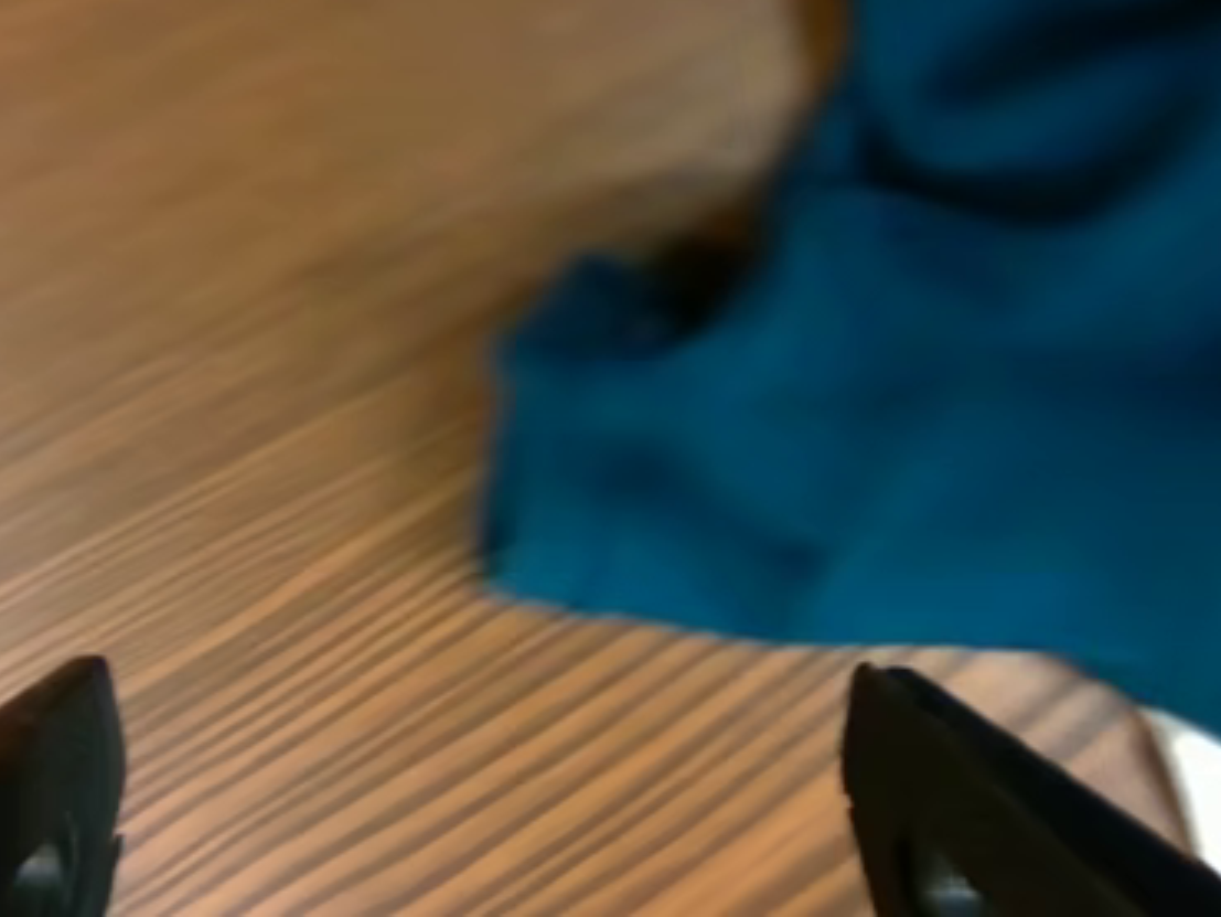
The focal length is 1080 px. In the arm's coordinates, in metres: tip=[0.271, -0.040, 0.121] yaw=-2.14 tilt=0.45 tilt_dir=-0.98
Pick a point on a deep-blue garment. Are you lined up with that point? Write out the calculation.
Deep-blue garment: pixel (1116, 402)
Going straight down, the gripper lands at: (387, 469)
Error right in the picture ≈ 0.154 m
Error up in the picture ≈ 0.015 m
Picture right, in the arm's axes = (cos(yaw), sin(yaw)) = (cos(-2.14), sin(-2.14)) = (-0.539, -0.842)
Picture up, in the arm's axes = (-sin(yaw), cos(yaw)) = (0.842, -0.539)
Move = error right * picture right + error up * picture up = 0.154 * (-0.539, -0.842) + 0.015 * (0.842, -0.539) = (-0.070, -0.138) m
Goal = tip + move = (0.271, -0.040) + (-0.070, -0.138) = (0.201, -0.178) m
Length of the move = sqrt((-0.070)^2 + (-0.138)^2) = 0.155 m
Lined up (within 0.02 m)? 0.155 >= 0.02, so no
